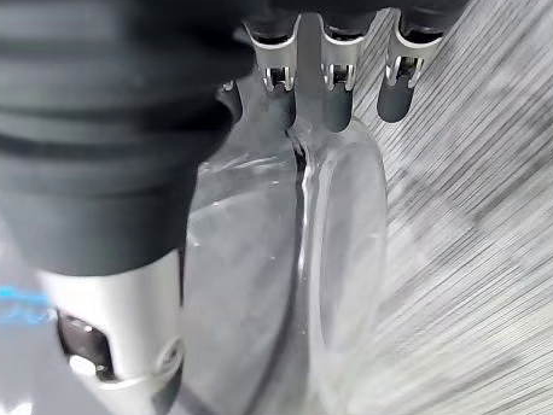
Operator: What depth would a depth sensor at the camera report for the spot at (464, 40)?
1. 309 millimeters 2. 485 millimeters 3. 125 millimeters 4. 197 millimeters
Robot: 2
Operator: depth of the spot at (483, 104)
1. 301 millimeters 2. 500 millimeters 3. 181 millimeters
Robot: 2
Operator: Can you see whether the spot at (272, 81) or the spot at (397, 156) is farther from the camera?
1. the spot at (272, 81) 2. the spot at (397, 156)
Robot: 2
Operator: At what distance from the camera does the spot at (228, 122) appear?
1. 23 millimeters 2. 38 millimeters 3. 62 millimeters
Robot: 3
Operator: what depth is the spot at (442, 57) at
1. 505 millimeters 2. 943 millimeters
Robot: 1
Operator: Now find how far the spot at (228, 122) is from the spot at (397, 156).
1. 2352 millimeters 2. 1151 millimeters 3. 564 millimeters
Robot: 3
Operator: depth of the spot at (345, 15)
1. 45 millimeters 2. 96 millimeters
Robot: 2
